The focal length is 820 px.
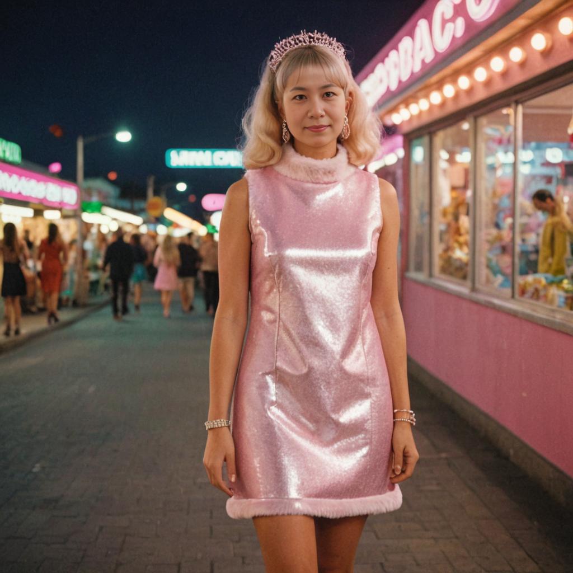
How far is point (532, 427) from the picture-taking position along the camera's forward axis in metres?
5.79

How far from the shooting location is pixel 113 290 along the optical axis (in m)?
17.5

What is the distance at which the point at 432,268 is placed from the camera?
9.91m

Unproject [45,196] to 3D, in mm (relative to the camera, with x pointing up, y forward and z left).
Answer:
(2195, 20156, 5888)

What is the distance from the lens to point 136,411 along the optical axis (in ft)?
25.7

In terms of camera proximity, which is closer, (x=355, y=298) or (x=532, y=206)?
(x=355, y=298)

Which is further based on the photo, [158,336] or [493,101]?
[158,336]

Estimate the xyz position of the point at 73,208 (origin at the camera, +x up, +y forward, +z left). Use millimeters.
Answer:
(2157, 22953, 5926)

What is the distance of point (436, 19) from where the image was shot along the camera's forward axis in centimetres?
739

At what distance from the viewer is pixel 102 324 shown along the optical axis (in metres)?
16.9

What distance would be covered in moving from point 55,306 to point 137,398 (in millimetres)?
8204

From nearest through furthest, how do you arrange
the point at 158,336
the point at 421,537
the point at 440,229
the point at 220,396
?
the point at 220,396 < the point at 421,537 < the point at 440,229 < the point at 158,336

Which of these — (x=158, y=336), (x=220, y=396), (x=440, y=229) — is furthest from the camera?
(x=158, y=336)

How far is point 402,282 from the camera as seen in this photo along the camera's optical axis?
36.3 feet

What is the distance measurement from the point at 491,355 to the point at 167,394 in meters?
3.55

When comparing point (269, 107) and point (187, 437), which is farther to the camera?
point (187, 437)

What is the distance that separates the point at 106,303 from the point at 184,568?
65.1 feet

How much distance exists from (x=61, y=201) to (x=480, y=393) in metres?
16.7

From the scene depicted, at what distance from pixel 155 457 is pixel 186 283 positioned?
13.7 meters

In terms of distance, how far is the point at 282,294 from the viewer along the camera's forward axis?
2285mm

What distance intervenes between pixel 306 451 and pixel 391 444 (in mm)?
293

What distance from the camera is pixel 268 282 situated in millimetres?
2305

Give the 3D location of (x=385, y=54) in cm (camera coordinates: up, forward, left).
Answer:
(283, 1006, -121)
